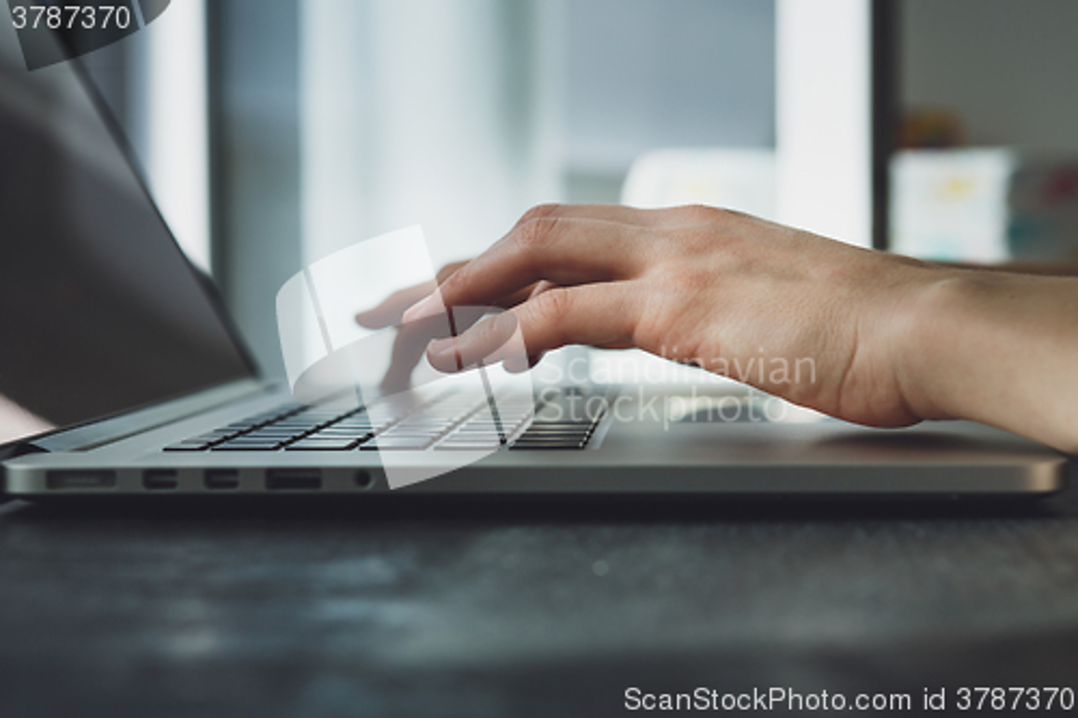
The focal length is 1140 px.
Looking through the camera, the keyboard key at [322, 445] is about 25 centimeters away.
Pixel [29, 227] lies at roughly 33 centimeters from the camera.
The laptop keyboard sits 28 centimeters from the camera.
